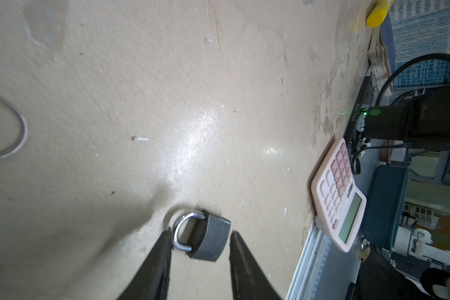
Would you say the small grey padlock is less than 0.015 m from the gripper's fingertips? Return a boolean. false
